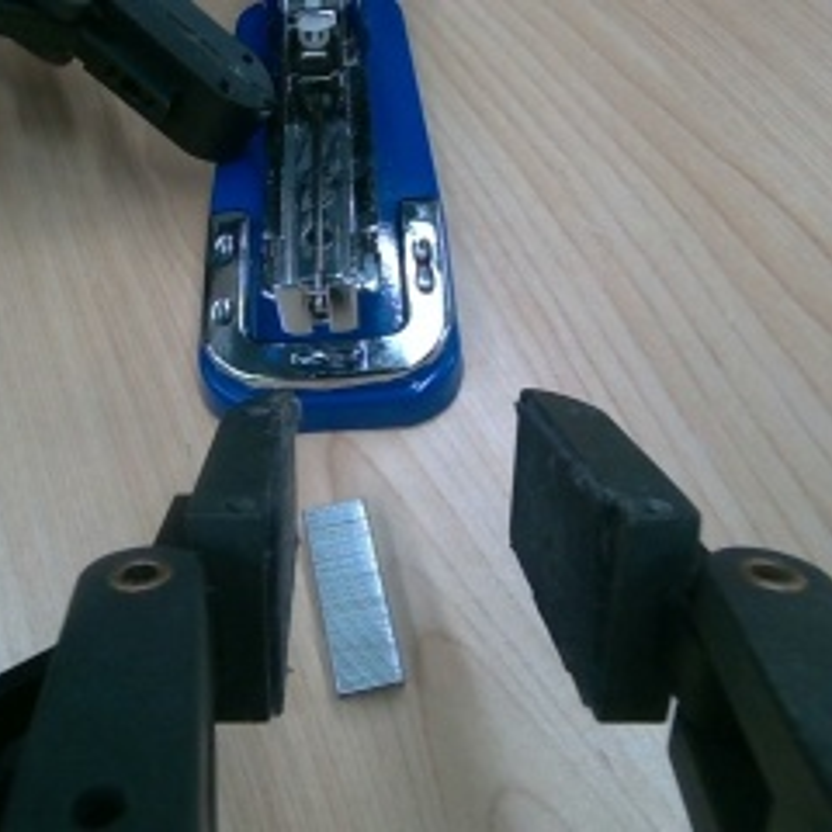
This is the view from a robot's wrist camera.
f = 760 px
The estimated length of the silver staple strip at <351, 591> is 4 centimeters.
